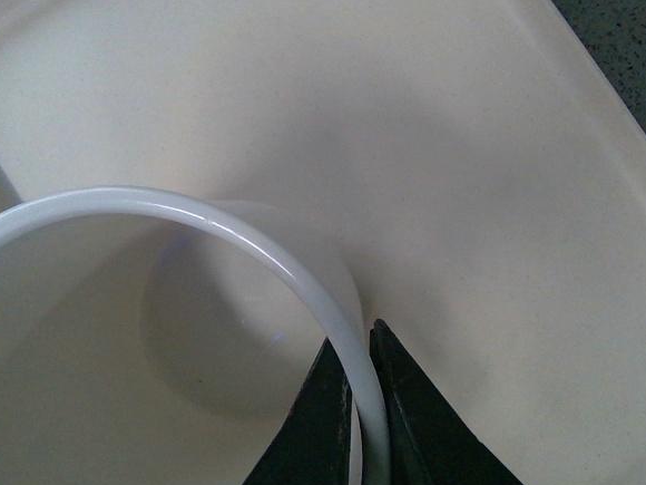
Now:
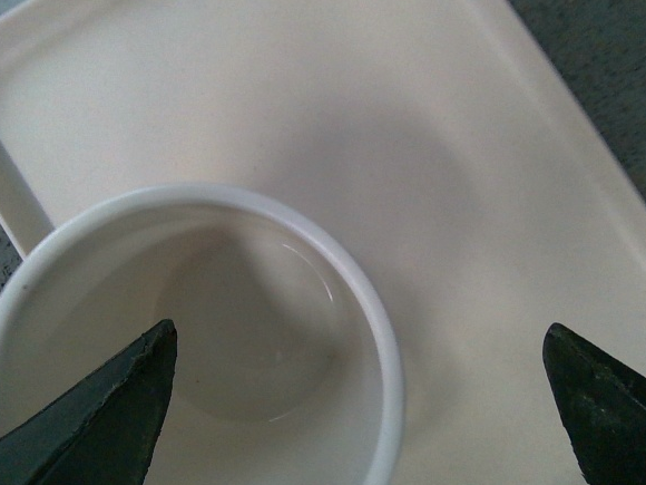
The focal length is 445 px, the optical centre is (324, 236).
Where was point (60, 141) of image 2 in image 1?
[39, 125]
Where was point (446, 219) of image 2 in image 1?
[456, 203]
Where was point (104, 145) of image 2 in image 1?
[85, 129]
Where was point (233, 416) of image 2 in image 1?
[226, 420]
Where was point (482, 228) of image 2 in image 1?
[496, 213]
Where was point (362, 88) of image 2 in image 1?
[362, 63]
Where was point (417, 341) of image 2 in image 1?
[425, 338]
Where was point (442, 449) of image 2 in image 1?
hidden
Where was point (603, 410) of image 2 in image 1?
on the gripper
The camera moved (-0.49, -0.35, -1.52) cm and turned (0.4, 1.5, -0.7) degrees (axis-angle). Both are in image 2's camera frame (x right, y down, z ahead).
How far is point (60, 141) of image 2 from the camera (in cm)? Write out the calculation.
In image 1: (39, 125)
Lens distortion: small
Corrected for the turn = (39, 125) rotated by (-0.4, -1.5, 0.7) degrees = (24, 123)
Shift in x = 24 - 60 = -36 px
Pixels from centre = 24 - 324 = -300 px
Depth = (focal length × move right - pixels from centre × move ahead) / shift = (445 × (-0.49) - (-300) × (-1.52)) / (-36) = (-218.05 - 456) / (-36) = -674.05 / (-36) = 18.7 cm
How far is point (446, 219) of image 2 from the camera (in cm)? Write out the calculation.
In image 1: (456, 203)
Lens distortion: small
Corrected for the turn = (456, 203) rotated by (-0.4, -1.5, 0.7) degrees = (444, 208)
Shift in y = 208 - 219 = -11 px
Pixels from centre = 208 - 236 = -28 px
Depth = (focal length × move down - pixels from centre × move ahead) / shift = (445 × (-0.35) - (-28) × (-1.52)) / (-11) = (-155.75 - 42.56) / (-11) = -198.31 / (-11) = 18.0 cm
